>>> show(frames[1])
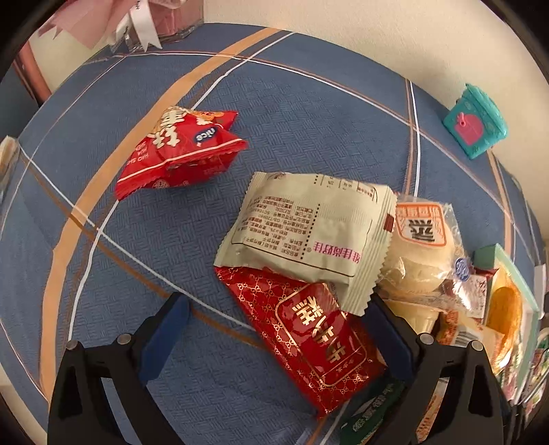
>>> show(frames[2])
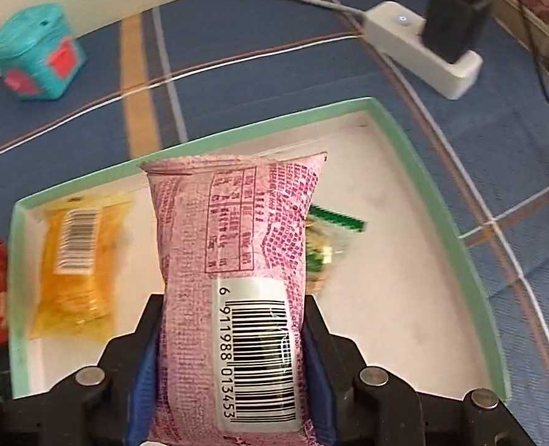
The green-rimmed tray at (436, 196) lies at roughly 231 millimetres from the camera.
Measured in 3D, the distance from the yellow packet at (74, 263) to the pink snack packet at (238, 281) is 156 millimetres.
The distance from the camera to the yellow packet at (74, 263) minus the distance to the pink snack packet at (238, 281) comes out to 109 millimetres.
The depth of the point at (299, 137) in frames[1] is 142 millimetres.
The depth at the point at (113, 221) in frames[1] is 119 millimetres.
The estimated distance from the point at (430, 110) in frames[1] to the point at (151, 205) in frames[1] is 315 millimetres.
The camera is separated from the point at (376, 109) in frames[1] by 158 millimetres.
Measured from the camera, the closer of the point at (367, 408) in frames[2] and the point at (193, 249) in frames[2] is the point at (367, 408) in frames[2].
